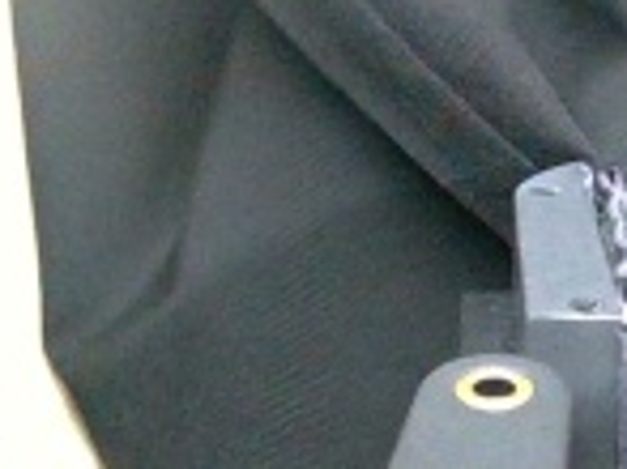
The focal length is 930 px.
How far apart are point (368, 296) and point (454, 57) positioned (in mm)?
49

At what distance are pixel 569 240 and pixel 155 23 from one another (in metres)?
0.131

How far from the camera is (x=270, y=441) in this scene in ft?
0.573

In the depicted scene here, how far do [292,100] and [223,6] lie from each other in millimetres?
27

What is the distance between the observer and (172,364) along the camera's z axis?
18.2 centimetres

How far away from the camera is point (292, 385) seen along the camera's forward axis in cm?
17.6

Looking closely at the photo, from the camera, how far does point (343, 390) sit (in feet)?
0.574

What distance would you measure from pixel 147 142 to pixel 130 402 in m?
0.053

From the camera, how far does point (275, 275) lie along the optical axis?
0.598 ft

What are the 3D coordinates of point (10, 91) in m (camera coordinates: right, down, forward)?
(-0.059, -0.029, 0.204)

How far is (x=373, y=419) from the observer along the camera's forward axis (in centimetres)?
17.3

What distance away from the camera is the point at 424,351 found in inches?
6.91

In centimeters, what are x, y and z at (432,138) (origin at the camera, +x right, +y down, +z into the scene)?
(2.4, -1.9, 18.2)

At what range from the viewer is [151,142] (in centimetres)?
20.0

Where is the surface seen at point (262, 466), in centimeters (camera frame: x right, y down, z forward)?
(-0.8, 4.2, 17.4)

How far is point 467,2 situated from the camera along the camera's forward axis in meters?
0.182

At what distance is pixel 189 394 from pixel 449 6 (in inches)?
3.51
